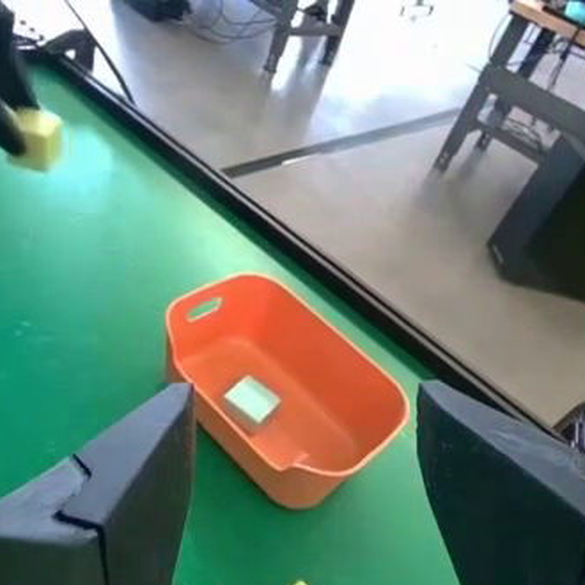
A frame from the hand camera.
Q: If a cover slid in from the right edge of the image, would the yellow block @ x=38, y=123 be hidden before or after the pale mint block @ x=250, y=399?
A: after
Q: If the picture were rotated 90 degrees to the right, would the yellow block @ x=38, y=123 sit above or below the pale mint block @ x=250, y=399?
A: above
